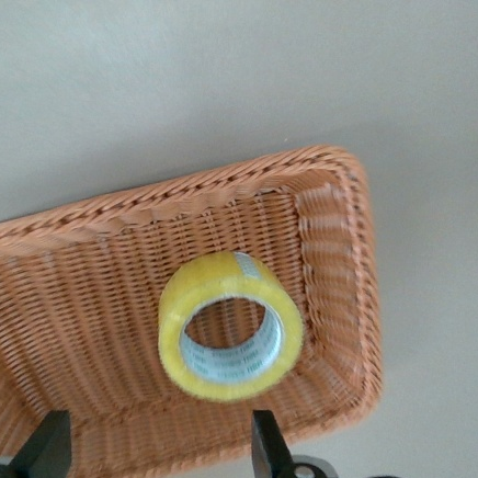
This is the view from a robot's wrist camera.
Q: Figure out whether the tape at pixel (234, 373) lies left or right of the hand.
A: Right, I think.
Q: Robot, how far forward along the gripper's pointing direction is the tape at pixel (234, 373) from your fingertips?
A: 18.5 centimetres along the approach axis.
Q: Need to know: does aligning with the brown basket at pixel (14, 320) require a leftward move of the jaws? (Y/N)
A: Y
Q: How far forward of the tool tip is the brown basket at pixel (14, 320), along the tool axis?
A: I'd say 19.1 centimetres.
